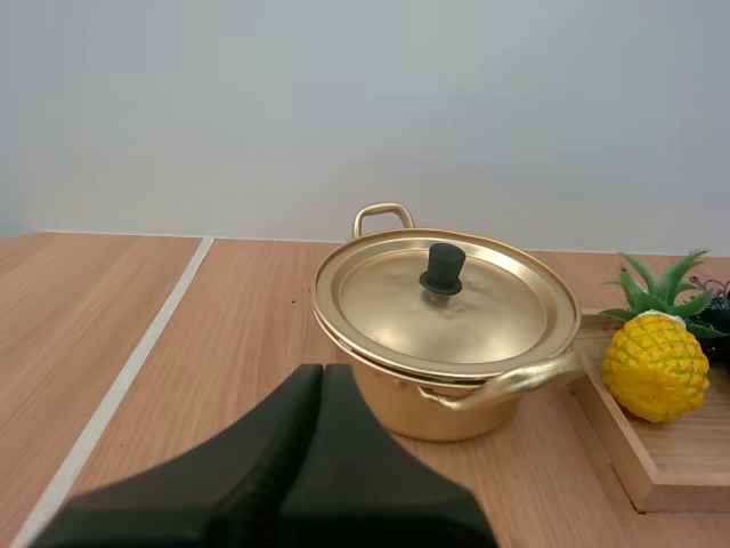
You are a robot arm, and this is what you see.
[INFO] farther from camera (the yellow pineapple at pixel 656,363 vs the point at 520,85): The point at 520,85
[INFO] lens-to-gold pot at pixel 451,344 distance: 245 millimeters
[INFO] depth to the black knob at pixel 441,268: 273 millimeters
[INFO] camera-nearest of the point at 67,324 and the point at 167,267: The point at 67,324
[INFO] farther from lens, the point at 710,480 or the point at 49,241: The point at 49,241
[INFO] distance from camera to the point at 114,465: 247 millimeters
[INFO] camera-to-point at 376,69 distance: 399 millimeters
